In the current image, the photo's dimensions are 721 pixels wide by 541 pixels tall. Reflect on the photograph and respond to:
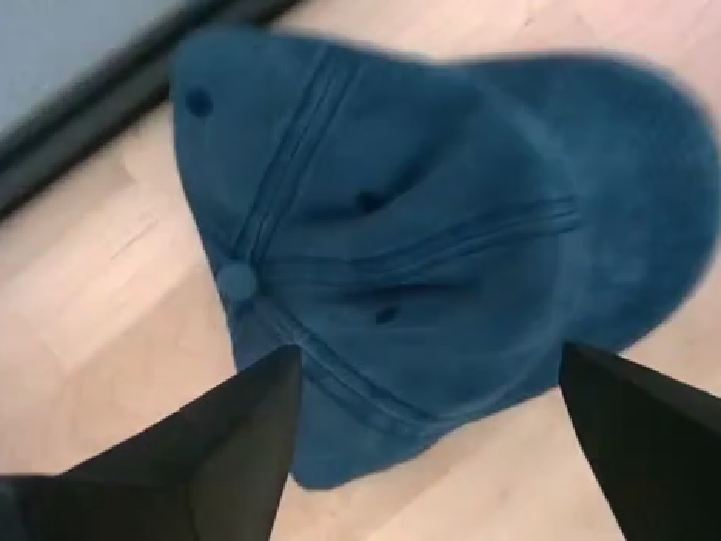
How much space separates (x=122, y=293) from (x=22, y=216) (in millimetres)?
54

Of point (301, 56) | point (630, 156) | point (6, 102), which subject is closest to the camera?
point (301, 56)

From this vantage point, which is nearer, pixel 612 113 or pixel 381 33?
pixel 612 113

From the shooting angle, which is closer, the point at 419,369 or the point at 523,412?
the point at 419,369

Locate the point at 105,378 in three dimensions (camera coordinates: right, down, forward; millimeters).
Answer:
(-114, 49, 228)

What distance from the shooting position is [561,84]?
20.9 centimetres

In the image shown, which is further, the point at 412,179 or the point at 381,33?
the point at 381,33

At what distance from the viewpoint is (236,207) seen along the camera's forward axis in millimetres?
199

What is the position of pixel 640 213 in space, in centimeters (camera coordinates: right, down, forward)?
(11.4, -2.3, 19.8)

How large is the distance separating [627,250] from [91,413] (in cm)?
24.3

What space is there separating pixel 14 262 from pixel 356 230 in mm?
155

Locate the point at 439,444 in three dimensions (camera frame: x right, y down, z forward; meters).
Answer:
(0.038, 0.084, 0.238)

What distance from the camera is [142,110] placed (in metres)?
0.222

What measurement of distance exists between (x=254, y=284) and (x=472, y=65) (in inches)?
5.41

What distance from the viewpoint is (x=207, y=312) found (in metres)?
0.229

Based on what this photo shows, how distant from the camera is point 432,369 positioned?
176mm

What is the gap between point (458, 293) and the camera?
18.2cm

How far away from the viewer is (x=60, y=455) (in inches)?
8.98

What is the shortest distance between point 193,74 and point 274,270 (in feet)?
0.256

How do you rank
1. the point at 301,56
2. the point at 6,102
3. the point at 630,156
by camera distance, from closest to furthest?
1. the point at 301,56
2. the point at 630,156
3. the point at 6,102

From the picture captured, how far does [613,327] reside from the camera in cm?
21.3

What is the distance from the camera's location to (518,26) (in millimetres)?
234

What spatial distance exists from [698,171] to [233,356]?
217mm
